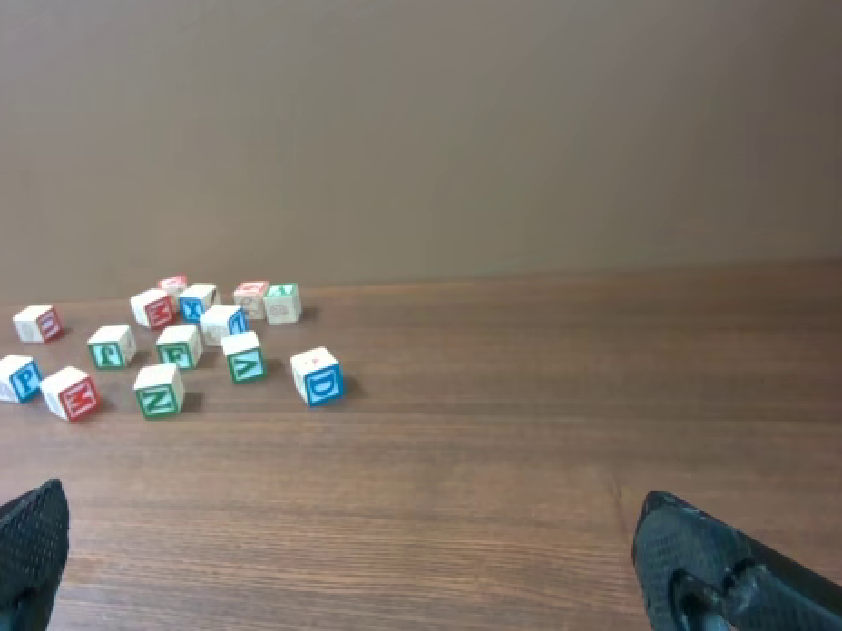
In the pointing direction, the distance still to close between the jaws and the pale wooden cube at (69, 387) is 331 millimetres.
To grasp the pale wooden cube at (69, 387), the jaws have to slide left.
